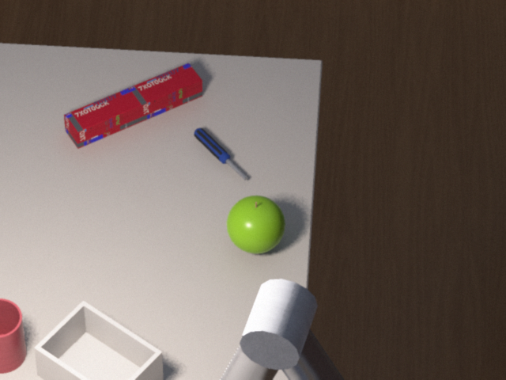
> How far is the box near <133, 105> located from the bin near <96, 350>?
I'd say 0.42 meters.
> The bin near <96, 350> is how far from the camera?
The bin near <96, 350> sits about 2.98 meters away.
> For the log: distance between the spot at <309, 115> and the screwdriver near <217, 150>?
Roughly 0.16 meters.
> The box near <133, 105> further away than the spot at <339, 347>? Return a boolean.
false
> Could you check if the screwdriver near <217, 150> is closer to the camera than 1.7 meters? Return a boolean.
false
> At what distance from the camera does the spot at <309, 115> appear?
Looks like 3.26 meters.
